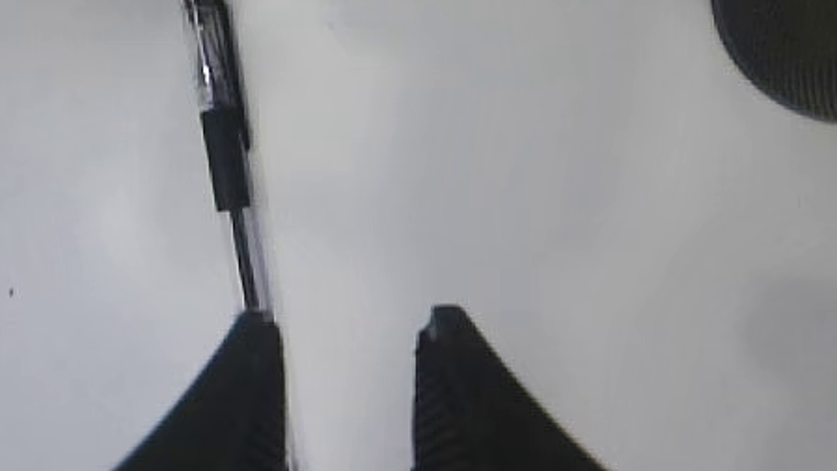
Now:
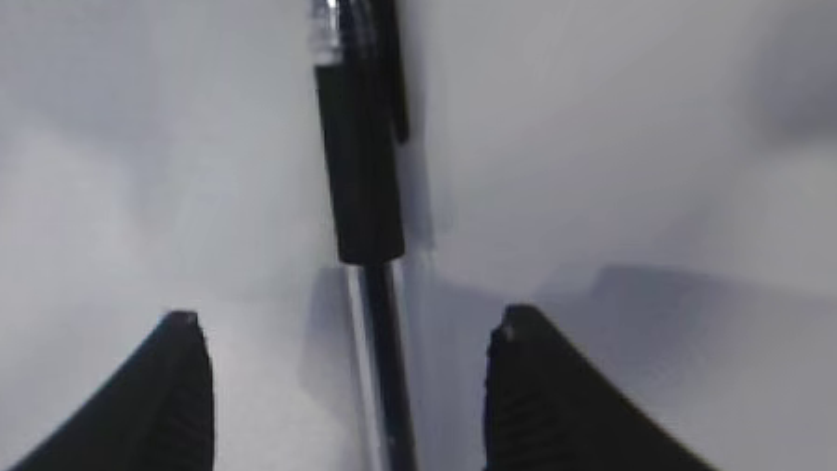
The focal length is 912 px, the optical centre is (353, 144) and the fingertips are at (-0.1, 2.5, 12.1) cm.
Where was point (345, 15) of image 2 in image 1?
[214, 86]
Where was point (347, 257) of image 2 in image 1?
[220, 208]
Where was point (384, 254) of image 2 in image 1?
[239, 204]
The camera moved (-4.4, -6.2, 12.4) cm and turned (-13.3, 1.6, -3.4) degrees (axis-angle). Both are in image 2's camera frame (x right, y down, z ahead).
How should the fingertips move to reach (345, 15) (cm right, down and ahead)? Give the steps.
Same point in image 1: (214, 86)
Lens distortion: small
Without the rotation = (214, 86) rotated by (13.3, -1.6, 3.4) degrees = (191, -144)
Parallax in y = -144 - 15 = -159 px
Pixels from centre = -144 - 144 = -288 px
Depth = (focal length × move down - pixels from centre × move ahead) / parallax = (912 × (-6.2) - (-288) × 12.4) / (-159) = (-5654.4 - (-3571.2)) / (-159) = -2083.2 / (-159) = 13.1 cm
Right of the camera = (x - centre x) × depth / focal length = (345 - 353) × 13.1 / 912 = -0.1 cm
Down from the camera = (y - centre y) × depth / focal length = (15 - 144) × 13.1 / 912 = -1.9 cm
From the fingertips = (right, down, depth) - fingertips = (-0.1, -1.9, 13.1) - (-0.1, 2.5, 12.1) = (0.0, -4.4, 1.0) cm
Between the fingers? no
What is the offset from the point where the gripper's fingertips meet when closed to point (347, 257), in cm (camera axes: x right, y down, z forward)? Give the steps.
Same point in image 1: (220, 208)
Lens distortion: small
Without the rotation = (220, 208) rotated by (13.3, -1.6, 3.4) degrees = (195, -14)
Parallax in y = -14 - 257 = -271 px
Pixels from centre = -14 - 144 = -158 px
Depth = (focal length × move down - pixels from centre × move ahead) / parallax = (912 × (-6.2) - (-158) × 12.4) / (-271) = (-5654.4 - (-1959.2)) / (-271) = -3695.2 / (-271) = 13.6 cm
Right of the camera = (x - centre x) × depth / focal length = (347 - 353) × 13.6 / 912 = -0.1 cm
Down from the camera = (y - centre y) × depth / focal length = (257 - 144) × 13.6 / 912 = 1.7 cm
From the fingertips = (right, down, depth) - fingertips = (-0.1, 1.7, 13.6) - (-0.1, 2.5, 12.1) = (0.0, -0.8, 1.5) cm
Between the fingers? no
